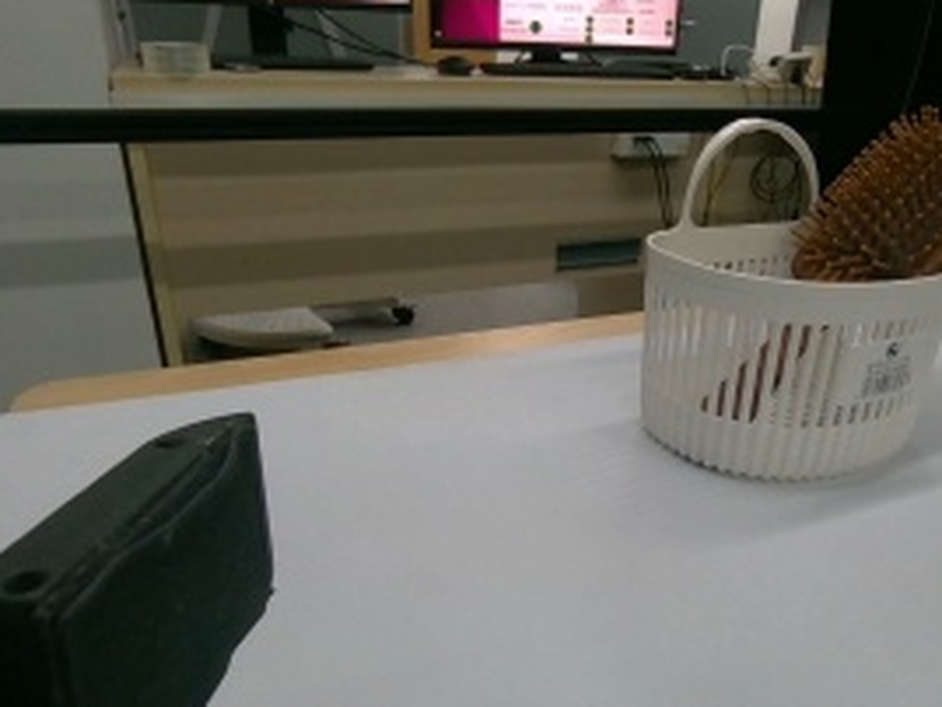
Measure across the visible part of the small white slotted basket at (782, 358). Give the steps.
True span ≈ 14.3 cm
Edges: (647, 262), (932, 360)
Span in the image = √((932 - 647)² + (360 - 262)²) = 301 px
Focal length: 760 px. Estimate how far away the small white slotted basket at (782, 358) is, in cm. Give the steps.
Distance from the camera = focal length · true span / span in the image = 760 · 14.3 / 301 = 36.1 cm
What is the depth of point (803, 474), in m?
0.361
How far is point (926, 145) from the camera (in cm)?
39.8
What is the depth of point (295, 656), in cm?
25.3
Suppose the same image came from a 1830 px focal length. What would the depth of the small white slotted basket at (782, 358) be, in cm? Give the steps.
Distance from the camera = focal length · true span / span in the image = 1830 · 14.3 / 301 = 86.9 cm
